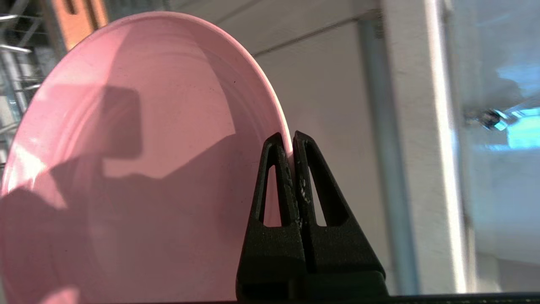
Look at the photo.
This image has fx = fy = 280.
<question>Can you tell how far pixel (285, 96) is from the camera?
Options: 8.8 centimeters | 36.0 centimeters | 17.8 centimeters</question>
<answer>36.0 centimeters</answer>
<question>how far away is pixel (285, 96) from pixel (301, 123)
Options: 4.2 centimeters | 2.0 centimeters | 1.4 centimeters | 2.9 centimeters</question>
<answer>4.2 centimeters</answer>
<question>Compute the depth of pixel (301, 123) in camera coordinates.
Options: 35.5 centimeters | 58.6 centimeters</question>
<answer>35.5 centimeters</answer>
